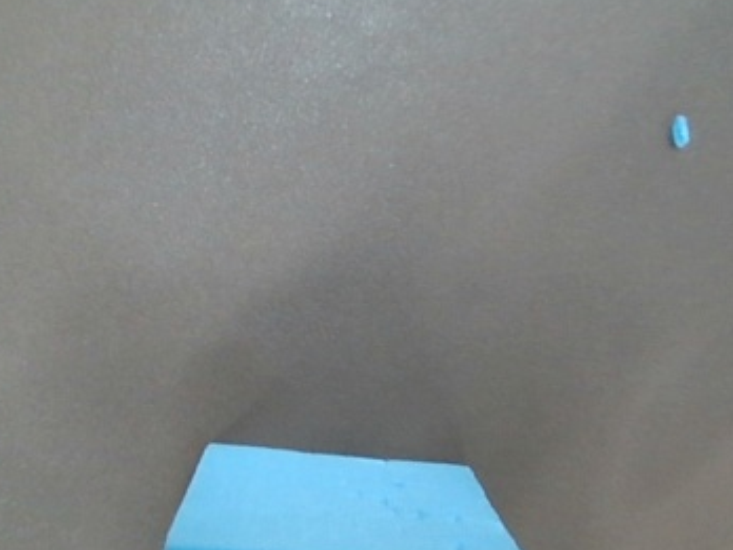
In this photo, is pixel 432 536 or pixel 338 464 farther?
pixel 338 464

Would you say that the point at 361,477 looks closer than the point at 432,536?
No

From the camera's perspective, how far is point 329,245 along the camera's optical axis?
18.1cm

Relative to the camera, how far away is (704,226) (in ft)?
0.610

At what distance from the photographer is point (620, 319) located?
0.186 meters

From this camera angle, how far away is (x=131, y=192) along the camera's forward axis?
17.8cm

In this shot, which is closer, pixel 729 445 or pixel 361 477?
pixel 361 477

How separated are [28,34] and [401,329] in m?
0.100

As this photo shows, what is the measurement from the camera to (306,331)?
0.598ft

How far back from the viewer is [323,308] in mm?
182

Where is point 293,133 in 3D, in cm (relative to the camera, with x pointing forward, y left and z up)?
(17.9, 1.6, 3.0)

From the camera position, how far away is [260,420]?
18.3cm

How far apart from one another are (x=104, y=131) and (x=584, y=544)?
0.473ft

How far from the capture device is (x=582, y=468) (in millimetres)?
188

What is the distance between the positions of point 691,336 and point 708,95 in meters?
0.054

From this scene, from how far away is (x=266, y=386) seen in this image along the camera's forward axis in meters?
0.183

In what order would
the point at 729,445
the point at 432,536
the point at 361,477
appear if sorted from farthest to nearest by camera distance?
the point at 729,445, the point at 361,477, the point at 432,536

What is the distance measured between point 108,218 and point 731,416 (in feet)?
0.492

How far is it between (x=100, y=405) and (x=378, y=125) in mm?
87

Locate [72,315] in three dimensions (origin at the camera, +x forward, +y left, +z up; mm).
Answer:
(179, 64, -9)

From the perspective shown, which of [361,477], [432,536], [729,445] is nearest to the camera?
[432,536]

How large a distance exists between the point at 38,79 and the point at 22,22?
12mm

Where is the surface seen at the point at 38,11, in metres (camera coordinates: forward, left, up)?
(0.174, 0.068, 0.054)
